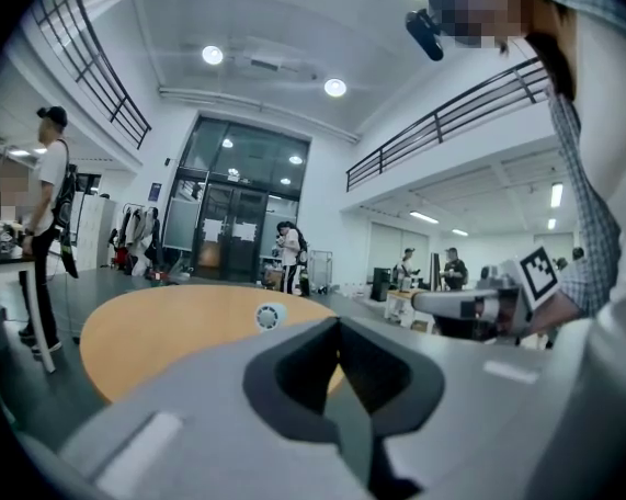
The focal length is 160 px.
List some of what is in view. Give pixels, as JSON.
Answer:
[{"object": "fan", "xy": [268, 316]}]

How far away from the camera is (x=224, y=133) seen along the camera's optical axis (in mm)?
3147

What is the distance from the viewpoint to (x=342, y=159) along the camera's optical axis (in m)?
3.817

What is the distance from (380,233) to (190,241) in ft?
15.270

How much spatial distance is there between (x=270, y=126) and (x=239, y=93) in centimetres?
105.3

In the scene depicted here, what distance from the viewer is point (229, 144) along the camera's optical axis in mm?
3220

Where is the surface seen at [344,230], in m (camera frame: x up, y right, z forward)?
(0.462, 0.766, 3.913)

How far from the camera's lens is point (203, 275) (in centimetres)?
322.3

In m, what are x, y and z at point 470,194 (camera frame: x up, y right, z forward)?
(0.894, 2.623, 1.970)

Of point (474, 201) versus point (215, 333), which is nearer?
point (215, 333)

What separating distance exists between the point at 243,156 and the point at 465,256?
6.852 m

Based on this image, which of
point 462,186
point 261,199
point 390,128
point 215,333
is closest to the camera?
point 215,333

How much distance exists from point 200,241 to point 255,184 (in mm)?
1730

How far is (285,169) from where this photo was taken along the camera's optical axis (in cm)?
366.5

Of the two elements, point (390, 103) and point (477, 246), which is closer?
point (390, 103)

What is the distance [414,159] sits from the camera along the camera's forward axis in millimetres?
1929

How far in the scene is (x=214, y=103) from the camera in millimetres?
2649

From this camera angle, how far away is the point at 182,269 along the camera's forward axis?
9.669ft
